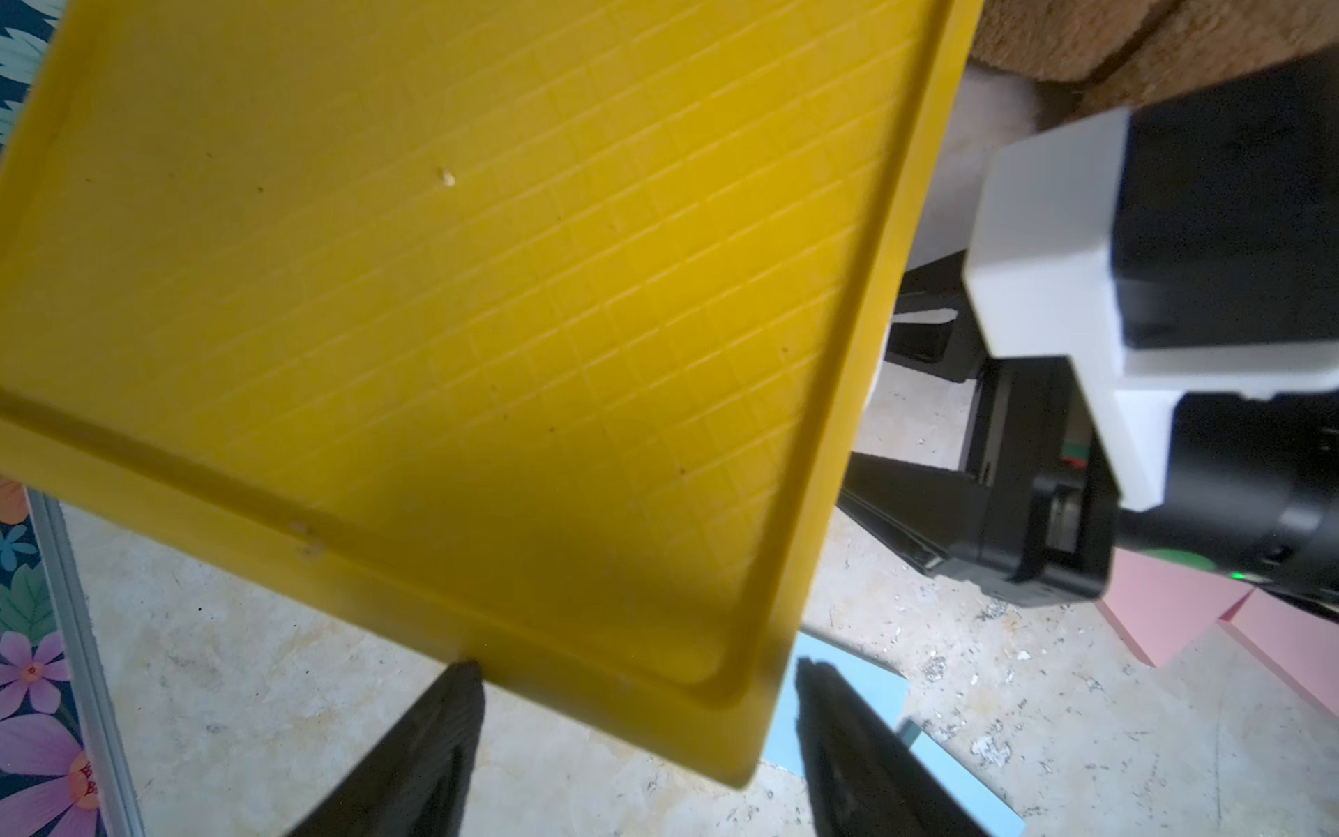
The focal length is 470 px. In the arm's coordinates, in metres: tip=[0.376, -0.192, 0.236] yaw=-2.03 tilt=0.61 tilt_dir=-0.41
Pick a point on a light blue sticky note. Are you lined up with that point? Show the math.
Light blue sticky note: pixel (876, 684)
Where the gripper would land if lowered straight down: (647, 686)
Gap right in the image ≈ 0.138 m
Gap up in the image ≈ -0.079 m
Image right, in the arm's axes = (cos(yaw), sin(yaw)) = (cos(-2.03), sin(-2.03)) = (-0.443, -0.896)
Image up, in the arm's axes = (-sin(yaw), cos(yaw)) = (0.896, -0.443)
Move = gap right × image right + gap up × image up = 0.138 × (-0.443, -0.896) + (-0.079) × (0.896, -0.443) = (-0.132, -0.089) m
Goal = tip + move = (0.376, -0.192) + (-0.132, -0.089) = (0.244, -0.281) m
Length of the move = √((-0.132)² + (-0.089)²) = 0.159 m
Lined up (within 0.02 m)? 0.159 ≥ 0.02, so no
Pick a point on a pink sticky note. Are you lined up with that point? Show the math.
Pink sticky note: pixel (1164, 600)
Where the gripper would land if lowered straight down: (647, 686)
Gap right in the image ≈ 0.320 m
Gap up in the image ≈ -0.029 m (measured in the arm's xy plane; from this camera angle, the point appears above the landing spot)
Image right, in the arm's axes = (cos(yaw), sin(yaw)) = (cos(-2.03), sin(-2.03)) = (-0.443, -0.896)
Image up, in the arm's axes = (-sin(yaw), cos(yaw)) = (0.896, -0.443)
Move = gap right × image right + gap up × image up = 0.320 × (-0.443, -0.896) + (-0.029) × (0.896, -0.443) = (-0.168, -0.274) m
Goal = tip + move = (0.376, -0.192) + (-0.168, -0.274) = (0.208, -0.466) m
Length of the move = √((-0.168)² + (-0.274)²) = 0.321 m
Lined up (within 0.02 m)? 0.321 ≥ 0.02, so no
